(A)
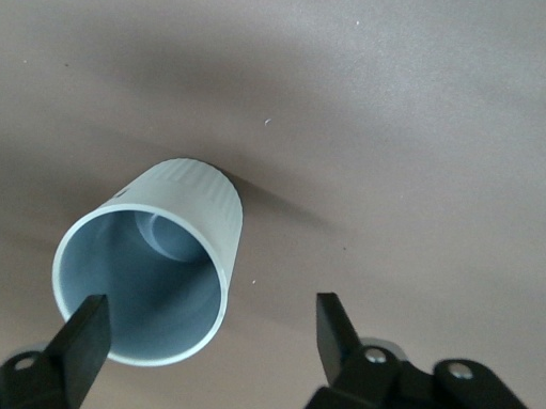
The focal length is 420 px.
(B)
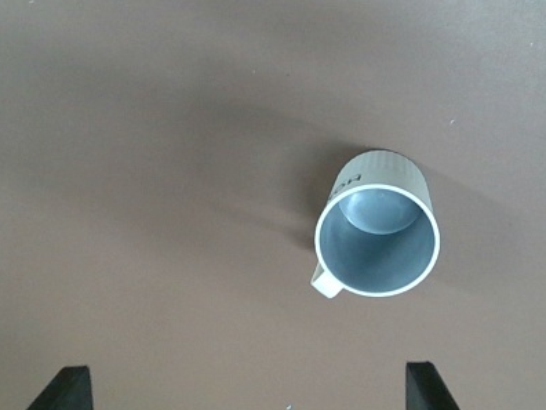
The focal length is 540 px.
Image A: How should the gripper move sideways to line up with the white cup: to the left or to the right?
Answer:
left
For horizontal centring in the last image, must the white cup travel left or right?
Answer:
left
